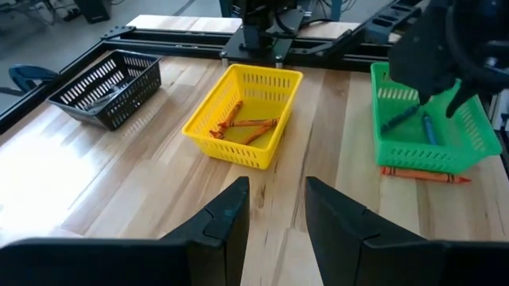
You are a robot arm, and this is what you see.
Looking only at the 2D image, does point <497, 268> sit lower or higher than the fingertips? Lower
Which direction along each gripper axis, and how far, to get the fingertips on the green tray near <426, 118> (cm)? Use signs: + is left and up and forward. -22.2, -3.0, 24.4
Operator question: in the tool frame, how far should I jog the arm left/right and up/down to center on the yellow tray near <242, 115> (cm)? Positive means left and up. 3.2, -3.7
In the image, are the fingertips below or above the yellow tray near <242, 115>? Below
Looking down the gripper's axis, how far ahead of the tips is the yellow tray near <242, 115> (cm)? 29.2
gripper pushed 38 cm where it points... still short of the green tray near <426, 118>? Nope
